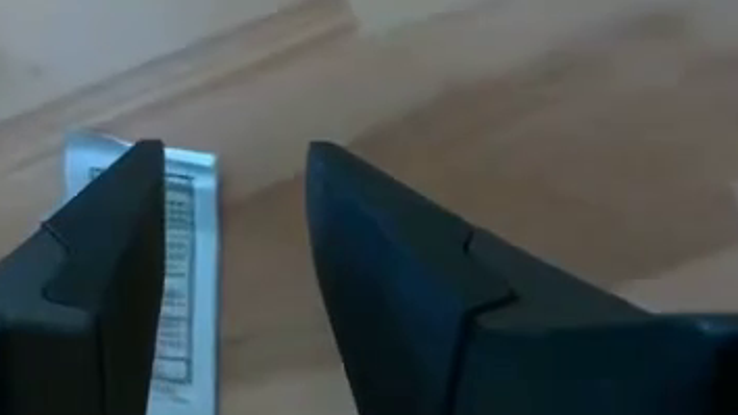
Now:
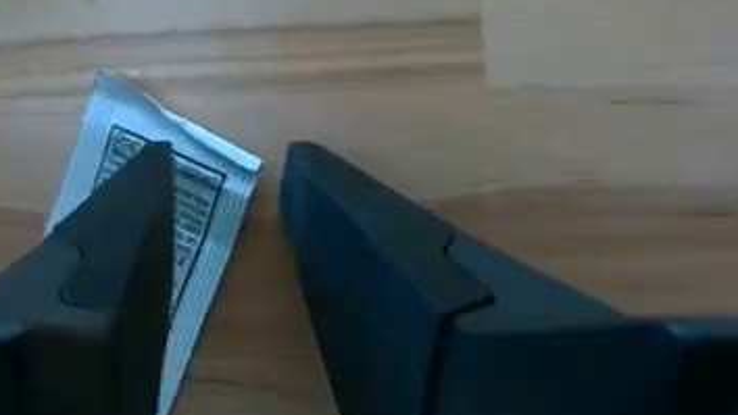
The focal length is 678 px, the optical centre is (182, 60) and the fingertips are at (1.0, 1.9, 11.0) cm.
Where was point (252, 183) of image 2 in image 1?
[214, 176]
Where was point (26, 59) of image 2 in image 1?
[0, 141]
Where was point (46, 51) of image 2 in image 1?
[15, 128]
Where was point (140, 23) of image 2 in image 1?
[83, 80]
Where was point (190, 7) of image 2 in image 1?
[117, 53]
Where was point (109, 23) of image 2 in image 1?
[58, 89]
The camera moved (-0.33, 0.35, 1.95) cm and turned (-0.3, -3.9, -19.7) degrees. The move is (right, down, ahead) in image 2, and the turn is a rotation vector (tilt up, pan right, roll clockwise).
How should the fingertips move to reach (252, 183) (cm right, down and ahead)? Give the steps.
Same point in image 1: (214, 176)
Lens distortion: small
Without the rotation = (214, 176) rotated by (0.3, 3.9, 19.7) degrees = (219, 185)
Parallax in x = 219 - 252 = -33 px
Pixels from centre = 219 - 182 = 37 px
Depth = (focal length * move right - pixels from centre * move ahead) / parallax = (678 * (-0.33) - 37 * 1.95) / (-33) = (-223.74 - 72.15) / (-33) = -295.89 / (-33) = 9.0 cm
Right of the camera = (x - centre x) * depth / focal length = (252 - 182) * 9.0 / 678 = 0.9 cm
Down from the camera = (y - centre y) * depth / focal length = (183 - 60) * 9.0 / 678 = 1.6 cm
Offset = (right, down, depth) - fingertips = (0.9, 1.6, 9.0) - (1.0, 1.9, 11.0) = (-0.1, -0.3, -2.0) cm
Would closing now pinch that exact spot? yes
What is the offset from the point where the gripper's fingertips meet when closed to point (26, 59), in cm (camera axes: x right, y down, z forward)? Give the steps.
Same point in image 1: (0, 141)
Lens distortion: small
Without the rotation = (0, 141) rotated by (0.3, 3.9, 19.7) degrees = (32, 79)
Parallax in y = 79 - 59 = 20 px
Pixels from centre = 79 - 60 = 19 px
Depth = (focal length * move down - pixels from centre * move ahead) / parallax = (678 * 0.35 - 19 * 1.95) / 20 = (237.3 - 37.05) / 20 = 200.25 / 20 = 10.0 cm
Right of the camera = (x - centre x) * depth / focal length = (26 - 182) * 10.0 / 678 = -2.3 cm
Down from the camera = (y - centre y) * depth / focal length = (59 - 60) * 10.0 / 678 = 0.0 cm
Offset = (right, down, depth) - fingertips = (-2.3, 0.0, 10.0) - (1.0, 1.9, 11.0) = (-3.3, -1.9, -1.0) cm
Would closing now pinch that exact spot? no
